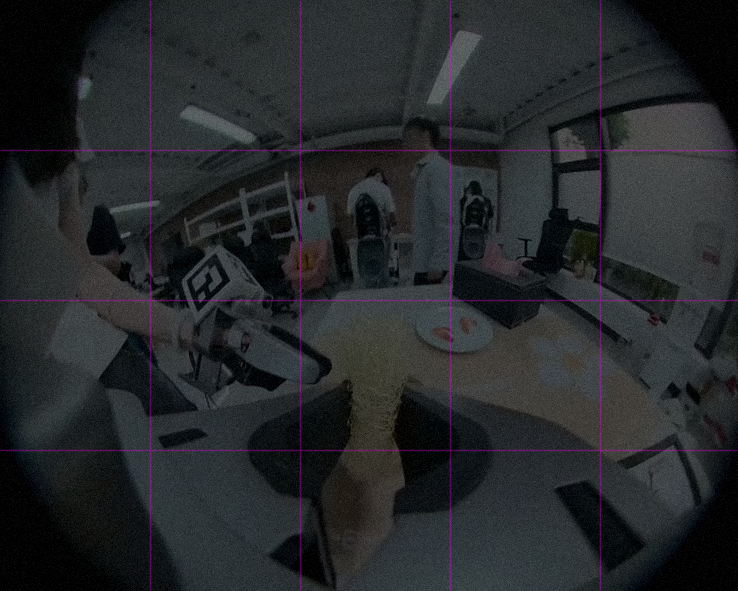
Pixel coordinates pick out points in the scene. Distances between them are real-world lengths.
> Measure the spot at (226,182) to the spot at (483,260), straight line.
roughly 5.08 m
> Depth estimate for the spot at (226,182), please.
Close to 2.88 m.
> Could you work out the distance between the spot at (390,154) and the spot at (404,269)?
Just about 2.17 m.
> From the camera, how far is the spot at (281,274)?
Roughly 2.39 m.
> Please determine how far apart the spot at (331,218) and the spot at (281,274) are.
It comes to 1.33 m.
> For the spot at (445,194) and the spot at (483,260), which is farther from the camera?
The spot at (445,194) is more distant.
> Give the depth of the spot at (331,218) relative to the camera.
Roughly 2.91 m.
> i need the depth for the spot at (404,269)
3.12 m or so.
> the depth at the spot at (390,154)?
Roughly 2.64 m.
